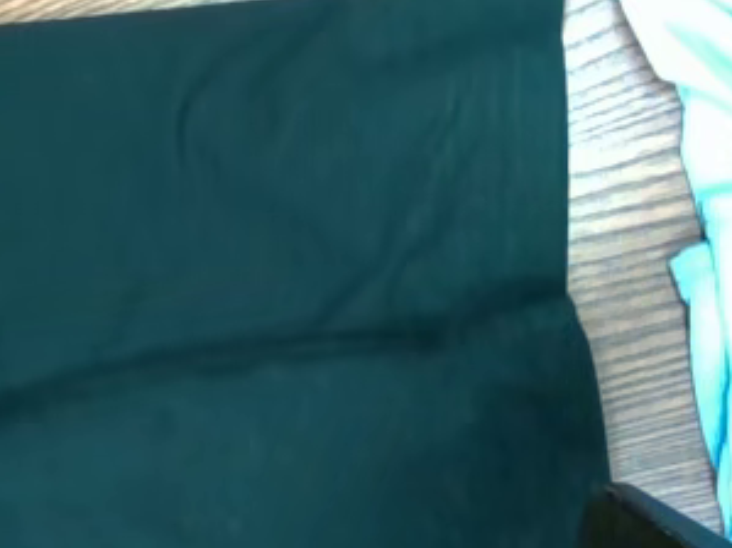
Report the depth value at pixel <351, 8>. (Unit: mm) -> roughly 340 mm
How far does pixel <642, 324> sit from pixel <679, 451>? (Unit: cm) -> roughly 5.2 cm
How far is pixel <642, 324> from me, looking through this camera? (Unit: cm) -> roughly 33.5 cm
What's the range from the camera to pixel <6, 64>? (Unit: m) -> roughly 0.361 m
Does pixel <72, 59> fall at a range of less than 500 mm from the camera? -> yes
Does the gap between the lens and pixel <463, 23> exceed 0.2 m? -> yes
